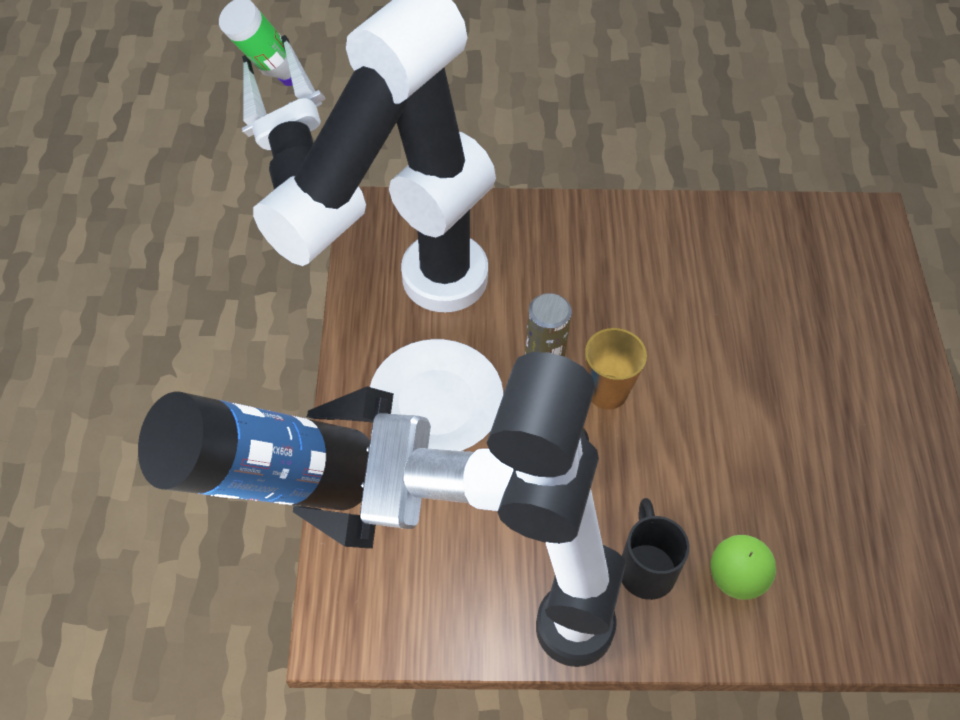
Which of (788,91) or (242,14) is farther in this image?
(788,91)

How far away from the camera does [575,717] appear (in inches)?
71.12

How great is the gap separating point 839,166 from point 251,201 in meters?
1.404

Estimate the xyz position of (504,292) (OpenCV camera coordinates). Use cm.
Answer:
(3.4, -9.5, 146.3)

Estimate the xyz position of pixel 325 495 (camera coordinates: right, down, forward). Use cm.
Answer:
(-15.5, 13.6, 104.7)

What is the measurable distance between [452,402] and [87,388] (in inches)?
43.49

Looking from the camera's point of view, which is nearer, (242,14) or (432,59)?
(432,59)

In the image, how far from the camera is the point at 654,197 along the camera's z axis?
156.1cm

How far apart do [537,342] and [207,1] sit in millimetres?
1944

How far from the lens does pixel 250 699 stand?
1.816m

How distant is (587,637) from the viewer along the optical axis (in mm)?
1153

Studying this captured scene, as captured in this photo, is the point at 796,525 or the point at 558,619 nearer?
the point at 558,619

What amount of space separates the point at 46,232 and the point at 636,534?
171.5cm

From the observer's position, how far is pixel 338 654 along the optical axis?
1.185 m

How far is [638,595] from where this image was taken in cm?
122.1

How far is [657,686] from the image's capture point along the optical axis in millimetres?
1181

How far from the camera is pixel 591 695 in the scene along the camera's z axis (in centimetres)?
182.7
